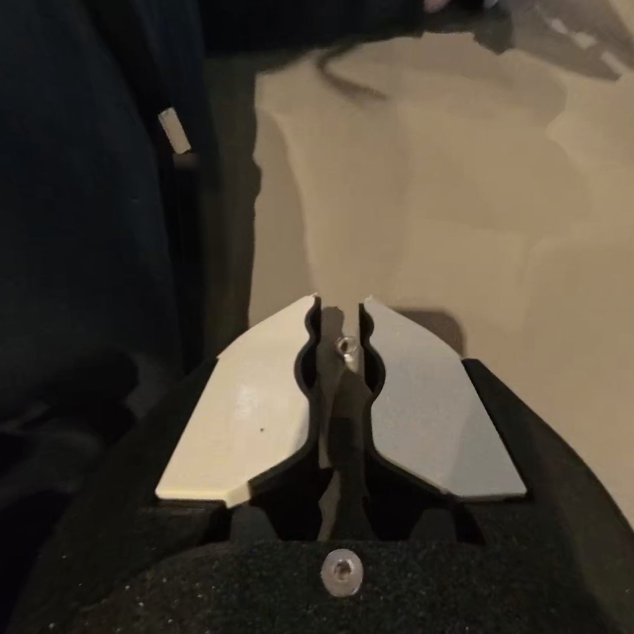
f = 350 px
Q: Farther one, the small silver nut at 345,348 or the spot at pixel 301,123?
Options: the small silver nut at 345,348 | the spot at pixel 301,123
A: the spot at pixel 301,123
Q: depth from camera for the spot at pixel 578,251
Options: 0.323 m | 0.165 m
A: 0.165 m
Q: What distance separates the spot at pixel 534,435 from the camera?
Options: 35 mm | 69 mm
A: 69 mm
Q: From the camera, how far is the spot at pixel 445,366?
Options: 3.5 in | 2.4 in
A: 3.5 in
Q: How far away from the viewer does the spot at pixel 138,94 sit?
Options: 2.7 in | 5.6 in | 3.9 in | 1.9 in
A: 5.6 in
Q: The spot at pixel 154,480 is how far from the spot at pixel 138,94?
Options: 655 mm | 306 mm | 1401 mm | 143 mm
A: 143 mm
